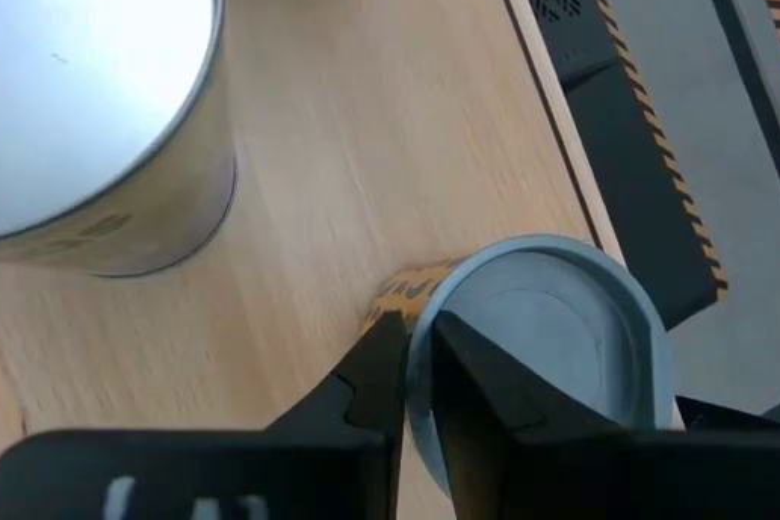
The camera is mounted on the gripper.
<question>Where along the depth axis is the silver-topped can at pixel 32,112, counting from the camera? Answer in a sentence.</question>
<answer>Looking through the camera, the silver-topped can at pixel 32,112 is about 5.9 centimetres away.</answer>
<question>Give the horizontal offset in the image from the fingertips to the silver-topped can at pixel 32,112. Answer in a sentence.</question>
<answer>Lining my fingers up with the silver-topped can at pixel 32,112 takes a sideways move of 5.1 centimetres left.</answer>
